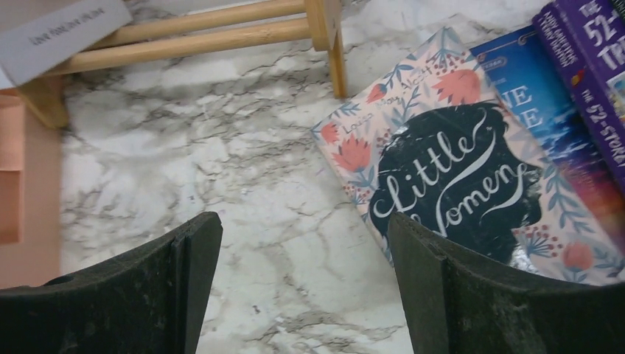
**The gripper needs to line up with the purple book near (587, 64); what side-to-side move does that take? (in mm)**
185 mm to the right.

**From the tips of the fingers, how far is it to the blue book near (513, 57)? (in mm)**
Around 218 mm.

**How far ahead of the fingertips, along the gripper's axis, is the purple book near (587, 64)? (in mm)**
Around 109 mm.

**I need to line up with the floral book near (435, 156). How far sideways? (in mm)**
93 mm to the right.

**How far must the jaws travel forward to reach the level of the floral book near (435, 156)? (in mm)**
Around 79 mm.

